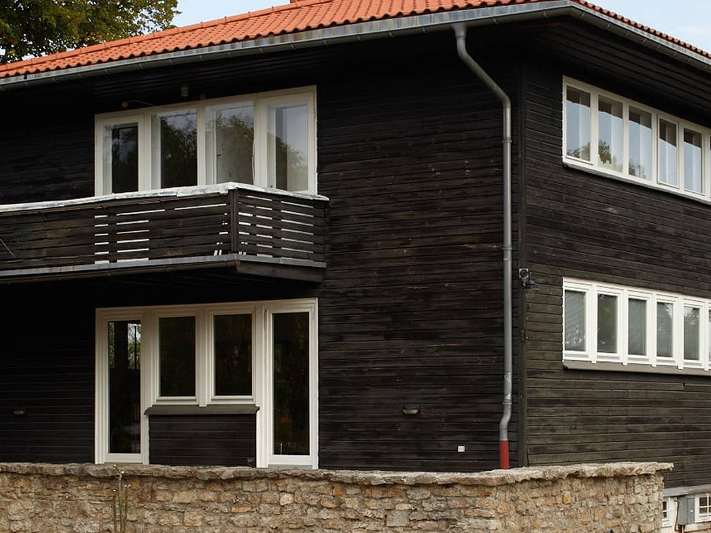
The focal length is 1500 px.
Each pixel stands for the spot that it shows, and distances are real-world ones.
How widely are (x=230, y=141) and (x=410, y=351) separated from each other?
3666mm

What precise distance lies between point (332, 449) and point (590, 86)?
5391mm

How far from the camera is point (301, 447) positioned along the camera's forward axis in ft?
58.5

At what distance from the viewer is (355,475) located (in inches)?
566

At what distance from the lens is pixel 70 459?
19.6m

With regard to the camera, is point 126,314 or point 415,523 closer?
point 415,523

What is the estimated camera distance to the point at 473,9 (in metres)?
15.7

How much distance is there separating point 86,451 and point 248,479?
203 inches

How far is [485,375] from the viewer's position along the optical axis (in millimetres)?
16753

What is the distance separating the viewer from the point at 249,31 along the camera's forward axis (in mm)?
18096

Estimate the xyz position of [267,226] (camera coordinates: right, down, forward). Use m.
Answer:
(-1.00, -0.45, 16.90)

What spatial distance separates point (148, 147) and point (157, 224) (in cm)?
260

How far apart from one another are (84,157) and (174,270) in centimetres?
378

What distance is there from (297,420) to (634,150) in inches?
224

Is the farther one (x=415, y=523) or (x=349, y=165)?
(x=349, y=165)

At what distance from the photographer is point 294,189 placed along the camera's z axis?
1820cm

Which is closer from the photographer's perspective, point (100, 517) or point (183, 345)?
point (100, 517)

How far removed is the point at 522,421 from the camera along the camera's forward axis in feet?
54.6

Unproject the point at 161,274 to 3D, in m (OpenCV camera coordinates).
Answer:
(-2.23, 0.10, 17.10)

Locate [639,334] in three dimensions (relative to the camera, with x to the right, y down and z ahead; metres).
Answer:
(3.63, 0.86, 19.39)

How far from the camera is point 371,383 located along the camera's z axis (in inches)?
684
